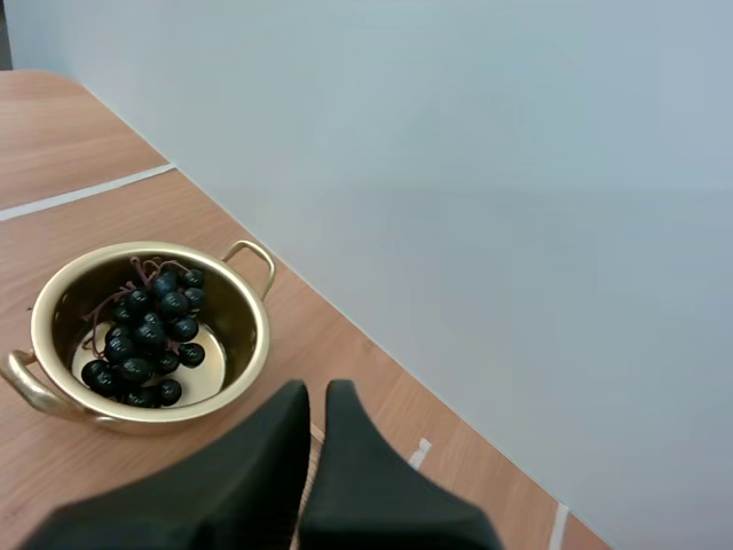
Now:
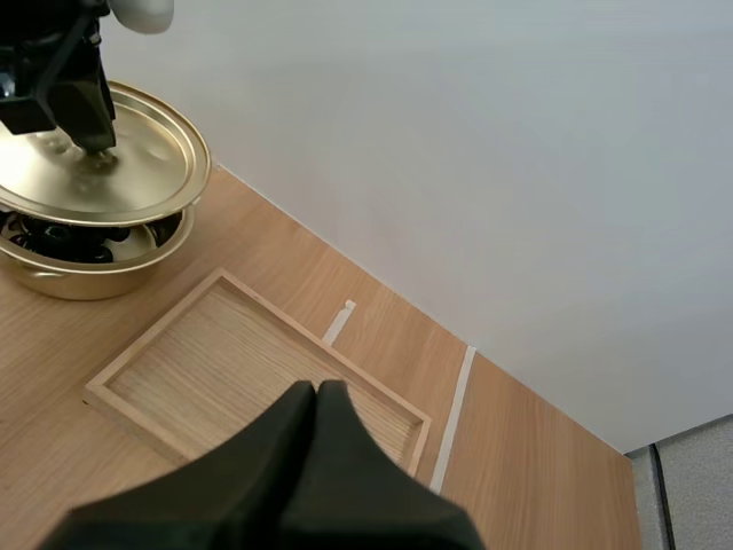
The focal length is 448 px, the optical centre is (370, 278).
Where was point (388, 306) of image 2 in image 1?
[468, 447]
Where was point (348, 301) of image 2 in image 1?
[423, 441]
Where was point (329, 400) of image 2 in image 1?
on the gripper
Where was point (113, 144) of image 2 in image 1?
moved
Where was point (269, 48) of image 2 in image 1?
[363, 171]
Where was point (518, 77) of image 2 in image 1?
[647, 222]
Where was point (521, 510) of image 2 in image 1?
out of view
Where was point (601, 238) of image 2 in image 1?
out of view
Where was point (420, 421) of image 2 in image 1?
out of view
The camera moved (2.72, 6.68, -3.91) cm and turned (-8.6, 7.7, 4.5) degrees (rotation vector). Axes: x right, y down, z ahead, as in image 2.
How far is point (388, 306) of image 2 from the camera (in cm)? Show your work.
Match in image 1: (468, 447)
Lens distortion: small
Without the rotation = (468, 447) rotated by (8.6, -7.7, -4.5) degrees = (413, 366)
Parallax in y = 366 − 306 = 60 px
Pixels from centre = 366 − 278 = 88 px
Depth = (focal length × move down − pixels from centre × move ahead) ÷ parallax = (448 × 6.68 − 88 × (-3.91)) ÷ 60 = (2992.64 − (-344.08)) ÷ 60 = 3336.72 ÷ 60 = 55.6 cm
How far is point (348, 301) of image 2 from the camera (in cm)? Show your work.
Match in image 1: (423, 441)
Lens distortion: small
Without the rotation = (423, 441) rotated by (8.6, -7.7, -4.5) degrees = (371, 365)
Parallax in y = 365 − 301 = 64 px
Pixels from centre = 365 − 278 = 87 px
Depth = (focal length × move down − pixels from centre × move ahead) ÷ parallax = (448 × 6.68 − 87 × (-3.91)) ÷ 64 = (2992.64 − (-340.17)) ÷ 64 = 3332.81 ÷ 64 = 52.1 cm
